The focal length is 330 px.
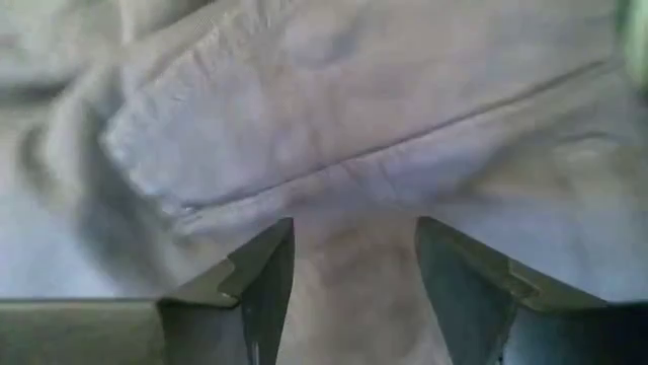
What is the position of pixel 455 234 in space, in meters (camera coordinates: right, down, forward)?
(0.036, 0.014, 0.089)

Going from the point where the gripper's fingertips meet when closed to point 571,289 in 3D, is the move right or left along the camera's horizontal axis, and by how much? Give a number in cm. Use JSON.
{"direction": "right", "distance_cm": 3.6}

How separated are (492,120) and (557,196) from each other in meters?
0.050

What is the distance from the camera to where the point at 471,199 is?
0.155m

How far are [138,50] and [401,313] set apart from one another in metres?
0.167

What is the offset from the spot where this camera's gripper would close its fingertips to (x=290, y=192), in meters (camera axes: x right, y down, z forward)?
(-0.026, -0.015, 0.040)

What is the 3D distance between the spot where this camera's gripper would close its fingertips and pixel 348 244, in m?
0.046

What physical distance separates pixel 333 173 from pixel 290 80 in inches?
1.83

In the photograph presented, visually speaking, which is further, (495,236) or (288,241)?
(495,236)

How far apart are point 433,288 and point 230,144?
10.1 cm

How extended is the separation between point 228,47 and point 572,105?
0.517 feet

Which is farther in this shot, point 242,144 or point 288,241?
point 242,144

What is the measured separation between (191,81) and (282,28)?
4.5 centimetres

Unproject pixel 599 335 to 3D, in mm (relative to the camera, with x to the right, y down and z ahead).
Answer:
(37, 20, 43)

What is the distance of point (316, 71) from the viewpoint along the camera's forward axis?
149mm

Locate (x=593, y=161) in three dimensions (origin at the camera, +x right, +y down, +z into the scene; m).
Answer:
(0.129, -0.010, 0.156)

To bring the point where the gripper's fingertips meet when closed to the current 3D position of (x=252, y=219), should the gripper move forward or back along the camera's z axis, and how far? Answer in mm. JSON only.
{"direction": "forward", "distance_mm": 37}

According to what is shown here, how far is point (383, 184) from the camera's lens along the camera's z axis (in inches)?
5.93

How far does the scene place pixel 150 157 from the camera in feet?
0.458

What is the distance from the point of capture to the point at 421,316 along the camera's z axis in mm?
153

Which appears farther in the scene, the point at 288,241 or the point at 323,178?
the point at 323,178

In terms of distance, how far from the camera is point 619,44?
144 mm

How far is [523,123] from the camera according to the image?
15.0 cm

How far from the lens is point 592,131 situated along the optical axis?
0.154m

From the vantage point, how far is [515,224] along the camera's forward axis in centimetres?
15.6
